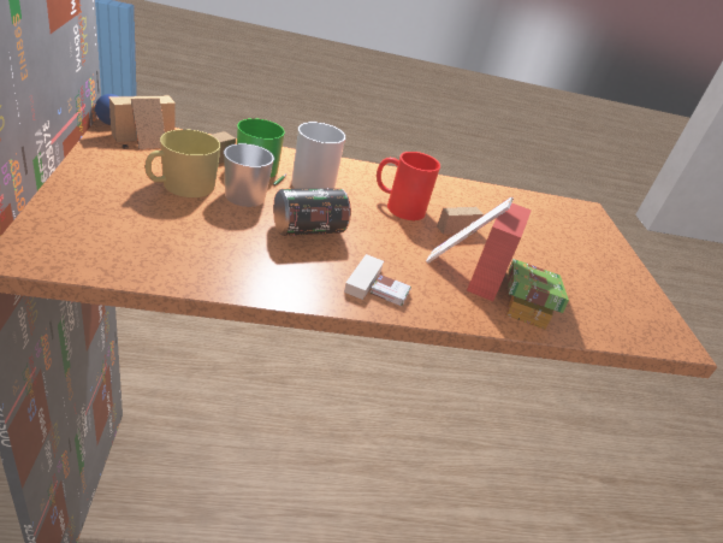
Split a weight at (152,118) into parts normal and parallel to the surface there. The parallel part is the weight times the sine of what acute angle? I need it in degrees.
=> 64
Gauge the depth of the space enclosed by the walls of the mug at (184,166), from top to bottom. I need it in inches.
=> 3.0
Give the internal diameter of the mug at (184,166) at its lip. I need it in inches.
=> 3.6
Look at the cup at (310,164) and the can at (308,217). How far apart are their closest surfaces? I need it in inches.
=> 2.8
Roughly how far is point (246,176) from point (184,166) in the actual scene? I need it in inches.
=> 3.8
